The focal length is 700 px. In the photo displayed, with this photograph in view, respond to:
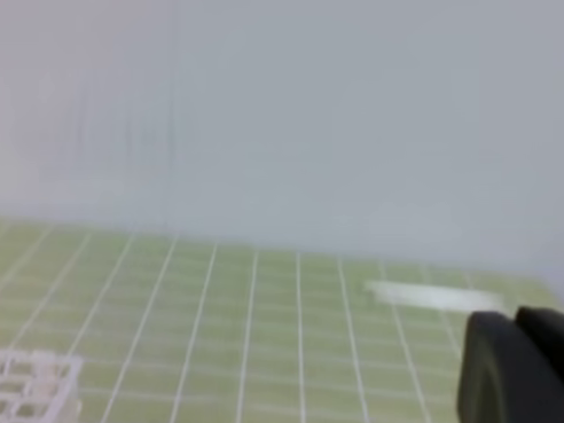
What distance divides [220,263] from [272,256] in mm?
67

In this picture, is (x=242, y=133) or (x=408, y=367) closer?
(x=408, y=367)

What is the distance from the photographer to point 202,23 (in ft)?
2.418

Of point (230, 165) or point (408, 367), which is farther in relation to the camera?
point (230, 165)

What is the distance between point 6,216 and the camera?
815mm

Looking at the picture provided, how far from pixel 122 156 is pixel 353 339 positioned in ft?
1.127

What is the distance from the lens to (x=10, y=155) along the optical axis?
785 millimetres

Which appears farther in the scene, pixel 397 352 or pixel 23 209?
pixel 23 209

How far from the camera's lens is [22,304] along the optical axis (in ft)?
2.029

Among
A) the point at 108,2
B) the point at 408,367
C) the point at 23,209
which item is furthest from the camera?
the point at 23,209

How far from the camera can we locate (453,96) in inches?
30.24

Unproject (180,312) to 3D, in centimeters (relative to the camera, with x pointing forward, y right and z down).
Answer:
(63.5, -9.3, 9.3)

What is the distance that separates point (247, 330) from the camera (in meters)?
0.620

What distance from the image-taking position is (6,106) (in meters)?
0.764

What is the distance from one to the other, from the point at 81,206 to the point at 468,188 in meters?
0.445

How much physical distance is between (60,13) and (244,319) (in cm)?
37.8

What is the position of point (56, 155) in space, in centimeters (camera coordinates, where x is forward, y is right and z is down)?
(78.6, -25.7, -6.4)

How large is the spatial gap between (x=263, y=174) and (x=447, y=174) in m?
0.208

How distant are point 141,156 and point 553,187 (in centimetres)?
46.5

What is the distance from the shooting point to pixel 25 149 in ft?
2.567

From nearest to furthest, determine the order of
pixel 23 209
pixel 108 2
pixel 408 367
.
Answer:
pixel 408 367 → pixel 108 2 → pixel 23 209

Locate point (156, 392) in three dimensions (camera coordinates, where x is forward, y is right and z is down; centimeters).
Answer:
(51.4, -9.3, 13.5)

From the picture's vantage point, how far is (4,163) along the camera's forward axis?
788 mm
